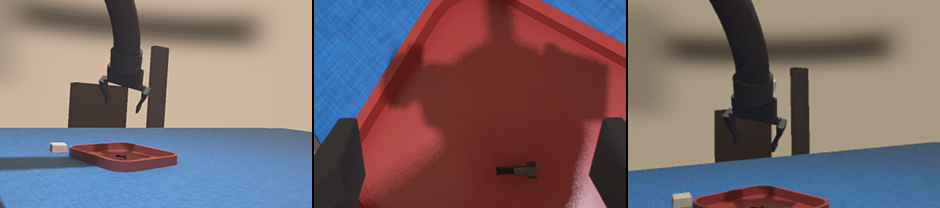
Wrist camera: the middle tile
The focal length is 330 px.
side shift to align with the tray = Right: 23 millimeters.
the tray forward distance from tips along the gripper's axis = 109 millimeters.
